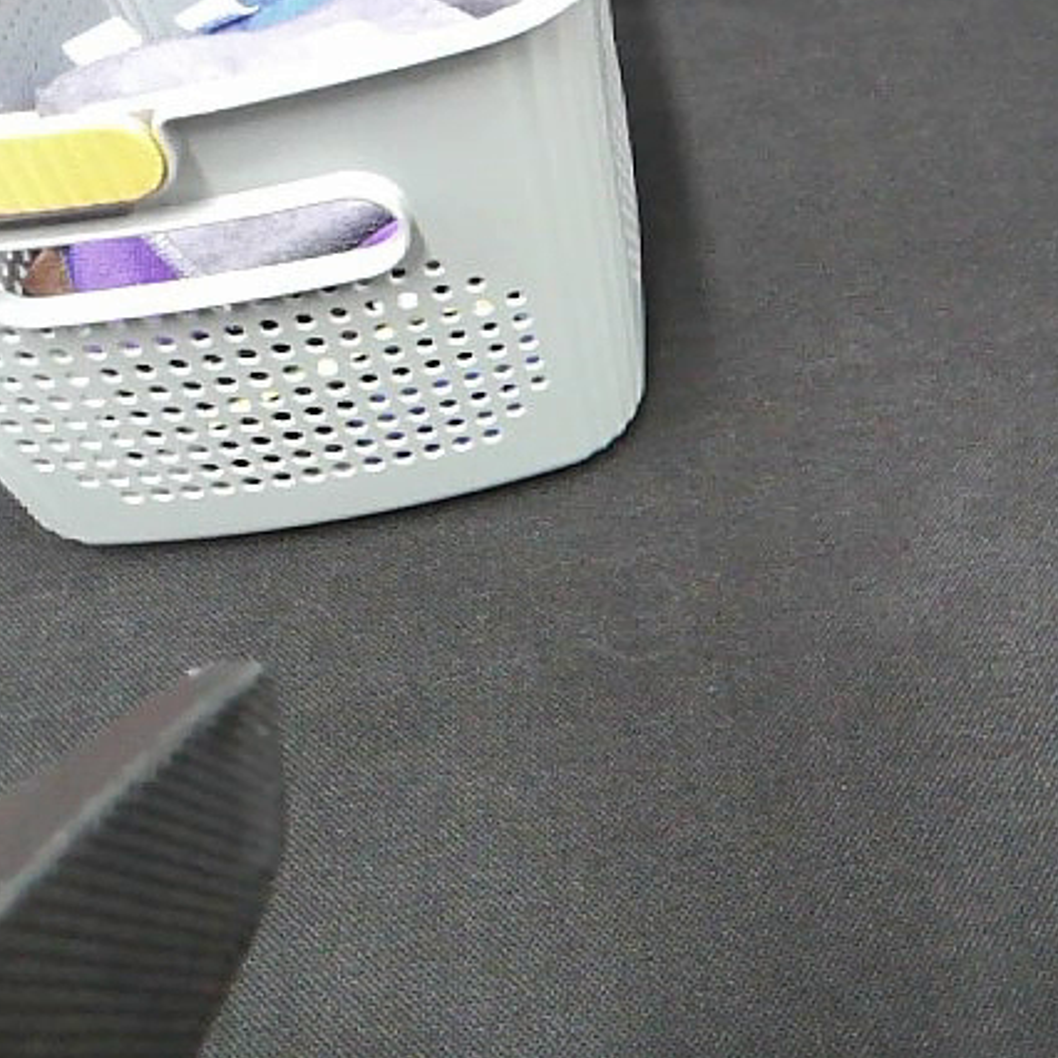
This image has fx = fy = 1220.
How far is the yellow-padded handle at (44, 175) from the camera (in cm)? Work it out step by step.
True size: about 2.3 cm
Edges: (43, 120), (46, 215)
Size in pixels = sqrt((46 - 43)^2 + (215 - 120)^2) = 95 px
Distance = focal length * true size / size in pixels = 1220 * 2.3 / 95 = 29.5 cm
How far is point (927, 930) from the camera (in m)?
0.332
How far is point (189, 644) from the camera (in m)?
0.407
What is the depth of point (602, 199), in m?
0.353
